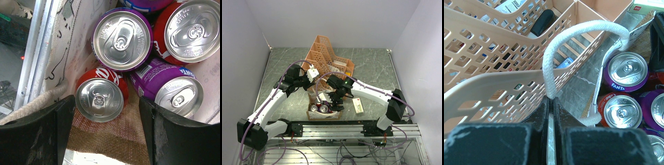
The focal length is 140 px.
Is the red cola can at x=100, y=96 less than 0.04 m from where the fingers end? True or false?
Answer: true
